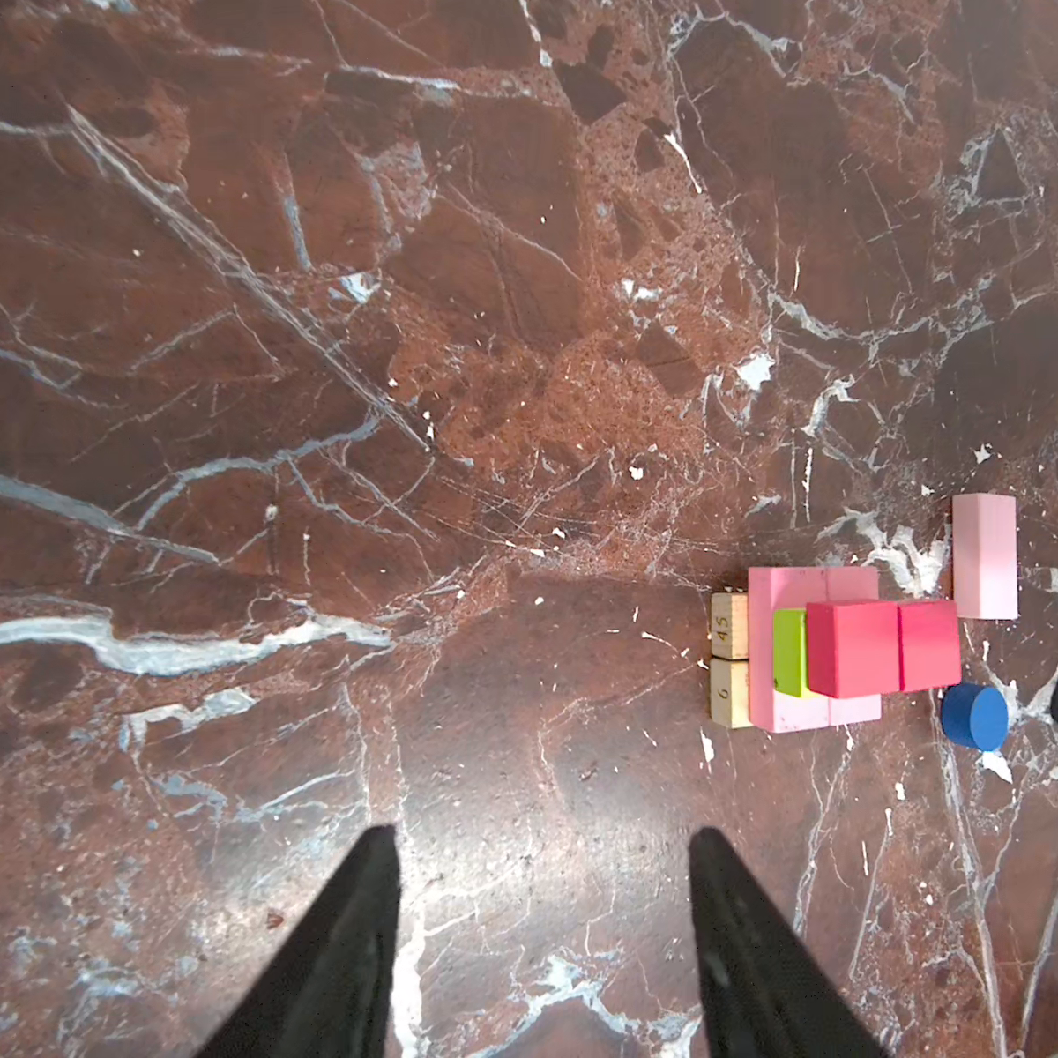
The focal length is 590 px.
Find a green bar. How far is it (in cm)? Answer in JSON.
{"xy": [787, 619], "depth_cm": 22.5}
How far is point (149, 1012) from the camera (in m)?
0.177
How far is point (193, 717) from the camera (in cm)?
18.5
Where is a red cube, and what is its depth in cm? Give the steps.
Location: (852, 629)
Edge pixels: (808, 651), (899, 647)
Apparent size = √((899 - 808)² + (651 - 647)²) = 91 px
Real size ≈ 3.3 cm
Distance = focal length · real size / apparent size = 590 · 3.3 / 91 = 21.4 cm
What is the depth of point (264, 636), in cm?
19.3
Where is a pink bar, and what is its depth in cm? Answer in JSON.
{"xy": [987, 563], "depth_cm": 30.3}
